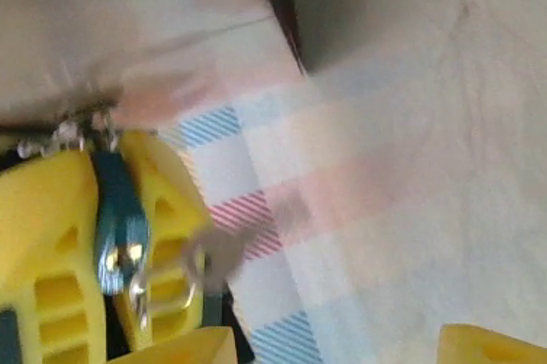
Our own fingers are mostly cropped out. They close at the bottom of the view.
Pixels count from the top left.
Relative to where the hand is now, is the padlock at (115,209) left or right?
Left.
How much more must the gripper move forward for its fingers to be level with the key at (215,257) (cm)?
5.4 cm.
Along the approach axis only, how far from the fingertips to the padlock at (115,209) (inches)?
1.4 in.
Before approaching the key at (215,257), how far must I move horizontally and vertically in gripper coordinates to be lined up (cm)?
Left by 3.1 cm, down by 2.3 cm.
